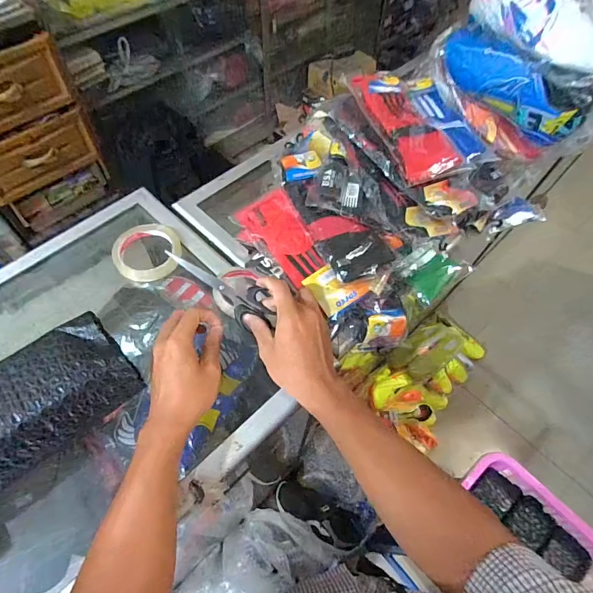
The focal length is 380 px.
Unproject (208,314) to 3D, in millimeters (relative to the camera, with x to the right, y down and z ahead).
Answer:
(-105, 24, 448)

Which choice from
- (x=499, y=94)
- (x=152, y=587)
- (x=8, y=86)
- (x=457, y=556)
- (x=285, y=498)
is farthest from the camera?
(x=8, y=86)

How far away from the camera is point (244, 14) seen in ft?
5.95

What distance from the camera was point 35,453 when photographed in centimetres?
37.5

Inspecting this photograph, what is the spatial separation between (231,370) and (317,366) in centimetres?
16.0

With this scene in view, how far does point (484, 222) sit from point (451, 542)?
1.599 ft

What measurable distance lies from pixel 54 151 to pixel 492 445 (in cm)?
192.8

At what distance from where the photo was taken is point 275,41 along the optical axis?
6.781ft

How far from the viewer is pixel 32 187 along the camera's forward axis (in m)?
1.38

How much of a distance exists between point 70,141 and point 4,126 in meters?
0.19

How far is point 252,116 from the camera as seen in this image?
2122 mm

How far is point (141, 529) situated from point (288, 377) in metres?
0.21

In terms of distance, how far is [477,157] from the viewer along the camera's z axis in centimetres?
60.1

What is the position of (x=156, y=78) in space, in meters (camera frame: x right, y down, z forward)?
(-0.595, -0.906, 1.683)

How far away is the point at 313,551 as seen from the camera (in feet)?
3.16

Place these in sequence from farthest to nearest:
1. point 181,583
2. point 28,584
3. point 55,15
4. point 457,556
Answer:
1. point 55,15
2. point 181,583
3. point 28,584
4. point 457,556

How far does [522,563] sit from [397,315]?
314 mm

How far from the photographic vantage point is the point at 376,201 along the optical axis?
22.09 inches

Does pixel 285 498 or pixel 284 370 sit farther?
pixel 285 498

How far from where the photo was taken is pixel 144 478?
34.8 cm

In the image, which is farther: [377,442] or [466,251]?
[466,251]

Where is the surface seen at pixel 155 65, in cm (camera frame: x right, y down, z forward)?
(-58.7, -94.1, 165.1)

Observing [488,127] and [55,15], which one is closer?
[488,127]
